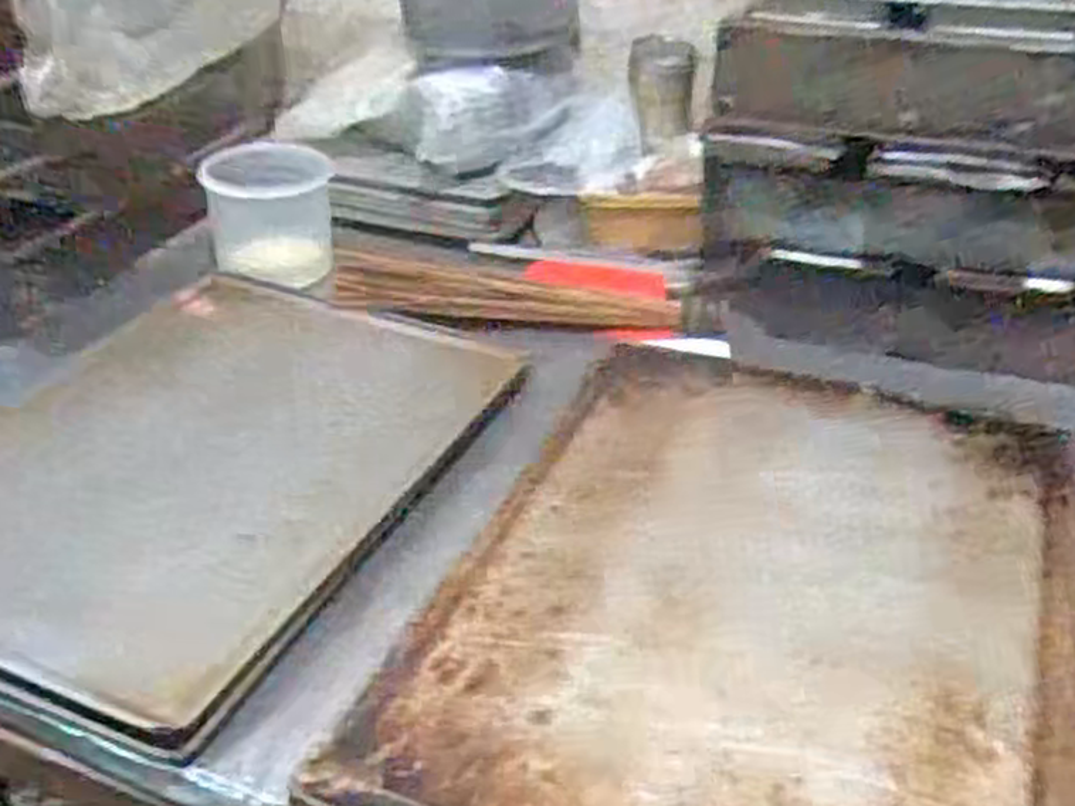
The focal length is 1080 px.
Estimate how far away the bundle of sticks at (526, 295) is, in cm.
102.6
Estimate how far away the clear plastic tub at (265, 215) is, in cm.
103.7
